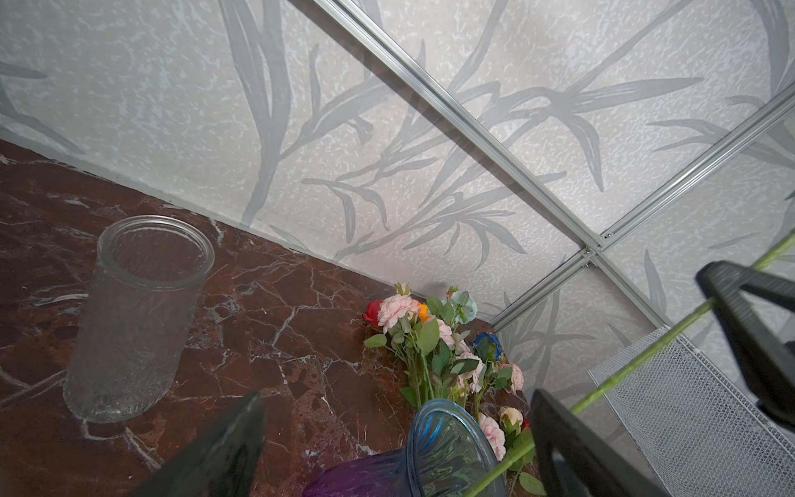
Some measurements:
### Reading the image line by line, starting at the top like a page of text, which of the pink flower @ 398,306 or the vase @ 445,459 comes earlier?
the pink flower

### Would a student be correct in claiming the camera is closer to the vase than to the pink flower @ 398,306?
yes

### As seen from the camera, a string stretched from the gripper to the vase would run in which direction, left or right?
right

### If a sonar at the camera pinged, whose echo would come back last, the pink flower @ 398,306 or the vase?
the pink flower

